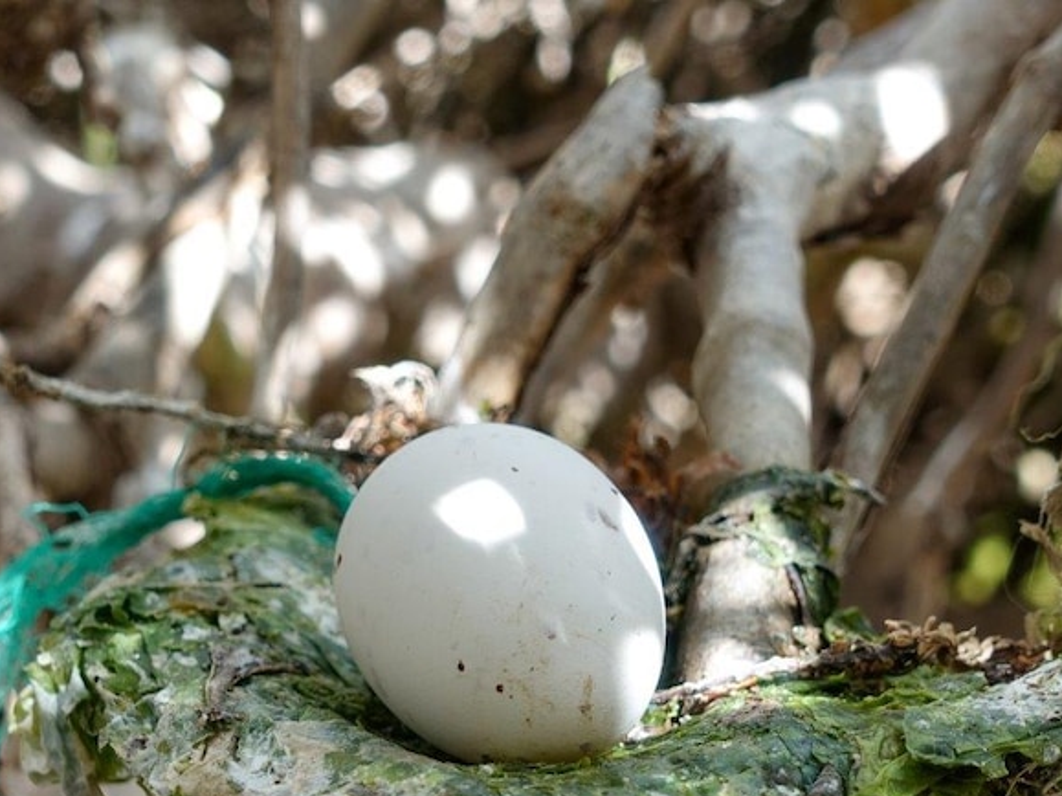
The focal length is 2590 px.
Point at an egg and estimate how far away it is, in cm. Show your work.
Location: (501, 597)
Edge pixels: (391, 457), (615, 743)
Size in pixels = sqrt((615 - 391)**2 + (743 - 457)**2) = 363 px
Physical size ~ 3.7 cm
Depth = focal length * physical size / size in pixels = 2590 * 3.7 / 363 = 26.4 cm
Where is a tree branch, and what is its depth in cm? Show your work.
Location: (551, 248)
Edge pixels: (455, 417), (650, 79)
Size in pixels = sqrt((650 - 455)**2 + (417 - 79)**2) = 390 px
Physical size ~ 5.0 cm
Depth = focal length * physical size / size in pixels = 2590 * 5.0 / 390 = 33.2 cm
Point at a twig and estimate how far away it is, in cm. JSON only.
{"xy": [142, 404], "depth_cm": 30.9}
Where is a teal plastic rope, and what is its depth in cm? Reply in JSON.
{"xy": [10, 626], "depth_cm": 30.9}
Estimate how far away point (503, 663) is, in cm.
26.1
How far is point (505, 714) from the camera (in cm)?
26.3
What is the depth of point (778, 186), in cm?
34.8
